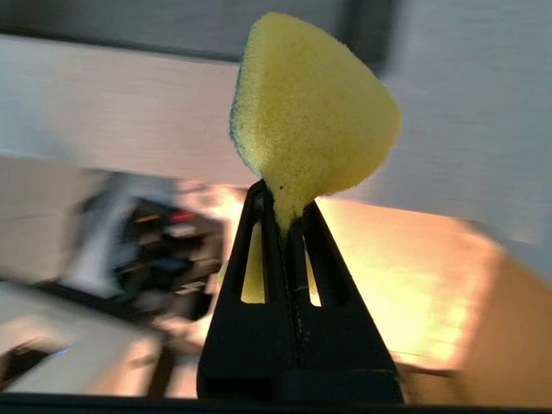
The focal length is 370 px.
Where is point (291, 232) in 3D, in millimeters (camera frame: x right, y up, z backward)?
(4, -7, -108)

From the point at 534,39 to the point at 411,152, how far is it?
0.365 feet

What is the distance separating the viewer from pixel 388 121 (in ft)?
0.399

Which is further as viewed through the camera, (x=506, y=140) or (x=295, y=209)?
(x=506, y=140)

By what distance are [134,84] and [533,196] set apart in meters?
0.336

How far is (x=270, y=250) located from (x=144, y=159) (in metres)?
0.262

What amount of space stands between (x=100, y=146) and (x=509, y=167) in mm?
346

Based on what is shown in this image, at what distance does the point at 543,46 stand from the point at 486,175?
9.7 centimetres

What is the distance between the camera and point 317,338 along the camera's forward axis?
80mm

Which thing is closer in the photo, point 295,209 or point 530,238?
point 295,209

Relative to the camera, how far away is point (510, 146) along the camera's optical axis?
30.1cm

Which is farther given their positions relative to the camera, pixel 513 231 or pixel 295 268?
pixel 513 231

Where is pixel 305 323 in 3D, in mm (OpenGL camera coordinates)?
(6, -26, -83)

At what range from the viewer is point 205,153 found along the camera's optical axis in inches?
12.78

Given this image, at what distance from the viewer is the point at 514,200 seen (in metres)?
0.313

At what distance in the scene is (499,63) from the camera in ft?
0.937

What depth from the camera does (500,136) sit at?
299 mm

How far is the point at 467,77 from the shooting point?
0.953 feet

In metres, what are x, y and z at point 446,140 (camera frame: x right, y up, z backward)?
(0.134, 0.052, -0.304)

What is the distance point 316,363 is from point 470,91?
11.18 inches

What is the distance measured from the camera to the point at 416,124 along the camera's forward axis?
0.304 metres
